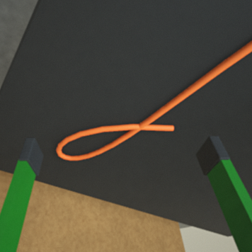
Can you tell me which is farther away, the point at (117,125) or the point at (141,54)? The point at (117,125).
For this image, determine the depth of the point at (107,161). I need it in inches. 10.4 inches.
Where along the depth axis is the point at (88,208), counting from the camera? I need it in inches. 21.7 inches.
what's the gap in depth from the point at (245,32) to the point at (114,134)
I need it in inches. 3.0 inches.
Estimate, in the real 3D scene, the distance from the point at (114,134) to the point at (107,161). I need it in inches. 2.5 inches.
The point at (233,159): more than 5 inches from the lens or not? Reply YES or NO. YES.
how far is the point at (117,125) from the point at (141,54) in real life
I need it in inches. 3.3 inches.
